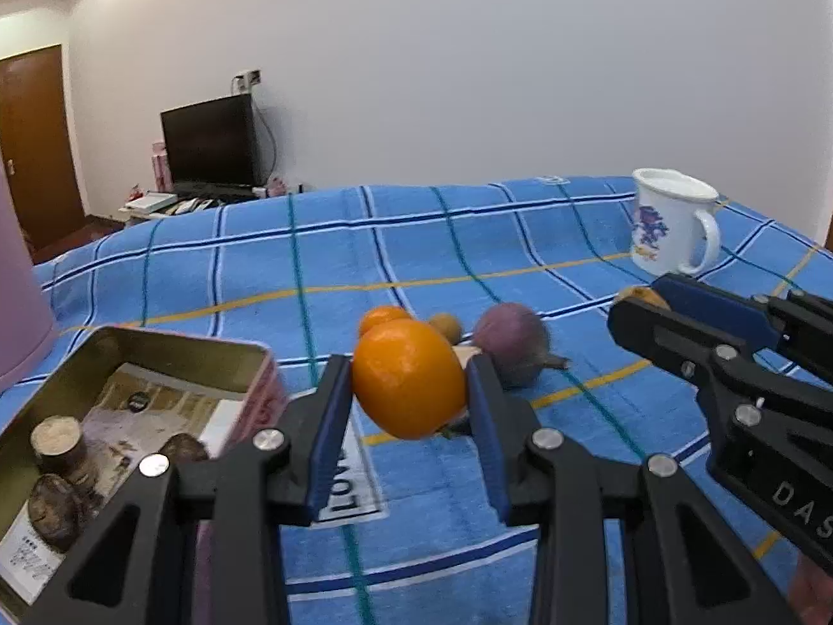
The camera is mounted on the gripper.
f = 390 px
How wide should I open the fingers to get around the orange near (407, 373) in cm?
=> ~3.3 cm
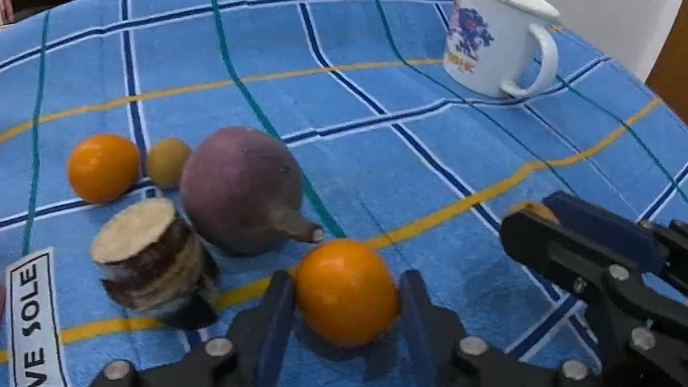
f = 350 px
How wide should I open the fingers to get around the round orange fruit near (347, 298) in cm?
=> ~3.3 cm
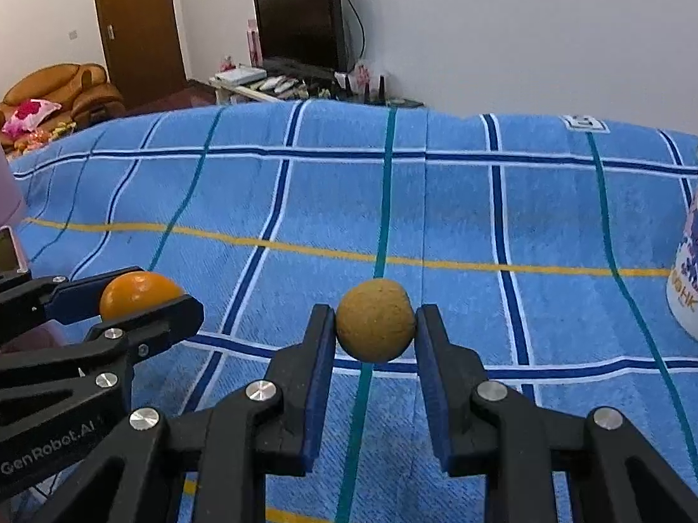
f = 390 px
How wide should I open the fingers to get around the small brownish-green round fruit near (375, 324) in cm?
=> ~2.4 cm
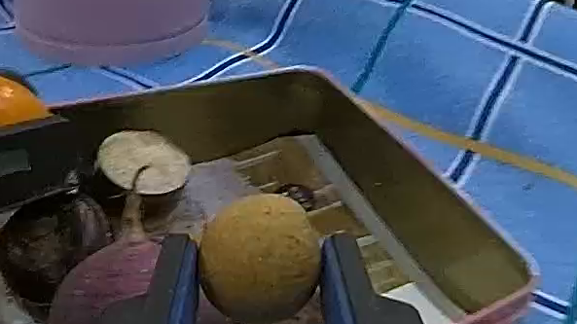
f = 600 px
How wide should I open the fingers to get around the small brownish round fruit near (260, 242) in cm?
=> ~2.4 cm
